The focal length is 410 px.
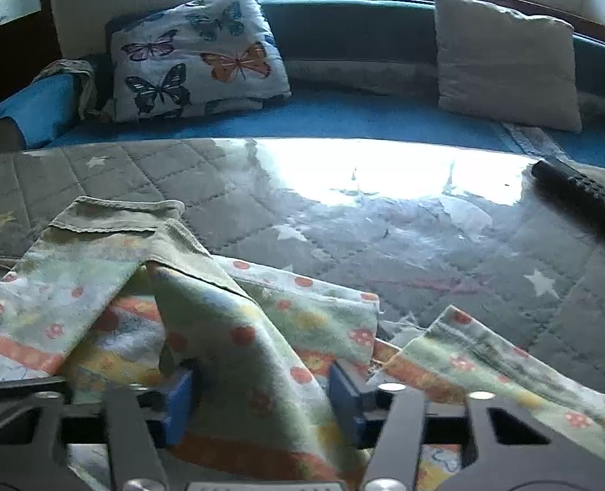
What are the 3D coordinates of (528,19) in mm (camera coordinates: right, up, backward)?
(875, 864, -1220)

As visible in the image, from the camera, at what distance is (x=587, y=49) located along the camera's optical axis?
1267 mm

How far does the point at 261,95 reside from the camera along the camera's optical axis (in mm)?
1348

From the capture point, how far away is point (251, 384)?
0.132 meters

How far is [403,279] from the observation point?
0.741 ft

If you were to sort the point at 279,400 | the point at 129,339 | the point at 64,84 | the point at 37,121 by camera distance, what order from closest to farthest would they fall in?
1. the point at 279,400
2. the point at 129,339
3. the point at 37,121
4. the point at 64,84

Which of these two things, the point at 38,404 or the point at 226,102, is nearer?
the point at 38,404

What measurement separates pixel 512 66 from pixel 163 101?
4.179 feet

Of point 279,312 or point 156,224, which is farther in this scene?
point 156,224

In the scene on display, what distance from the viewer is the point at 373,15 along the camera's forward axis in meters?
1.395

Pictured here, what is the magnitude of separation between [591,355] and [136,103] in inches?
55.46

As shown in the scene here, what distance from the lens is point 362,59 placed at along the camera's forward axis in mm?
1489

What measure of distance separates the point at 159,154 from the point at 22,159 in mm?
185

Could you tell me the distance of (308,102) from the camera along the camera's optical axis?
1398mm

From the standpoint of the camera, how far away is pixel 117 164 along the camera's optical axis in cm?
34.8

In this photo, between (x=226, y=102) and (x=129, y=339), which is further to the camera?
(x=226, y=102)

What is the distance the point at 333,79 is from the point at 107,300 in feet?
4.934

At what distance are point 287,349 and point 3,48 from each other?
8.883 ft

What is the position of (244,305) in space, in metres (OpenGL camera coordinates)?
(-0.021, -0.022, -0.152)

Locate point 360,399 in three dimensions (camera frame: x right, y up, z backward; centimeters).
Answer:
(1.5, -3.9, -10.0)

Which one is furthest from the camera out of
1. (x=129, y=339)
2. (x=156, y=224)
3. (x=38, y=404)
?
(x=156, y=224)

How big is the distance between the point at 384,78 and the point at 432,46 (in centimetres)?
24.1

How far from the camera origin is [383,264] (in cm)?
23.6
